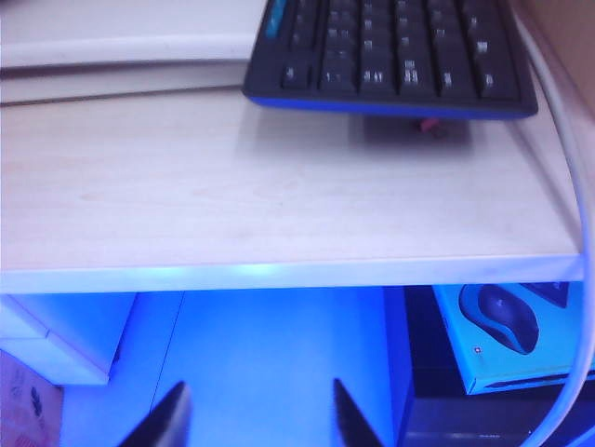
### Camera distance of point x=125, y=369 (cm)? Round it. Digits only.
93

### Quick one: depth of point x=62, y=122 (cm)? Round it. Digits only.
33

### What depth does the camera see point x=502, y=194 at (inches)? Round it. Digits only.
9

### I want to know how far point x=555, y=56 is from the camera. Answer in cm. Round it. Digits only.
31

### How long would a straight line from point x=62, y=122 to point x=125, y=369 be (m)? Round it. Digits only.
0.75

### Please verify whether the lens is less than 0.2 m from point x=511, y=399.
no

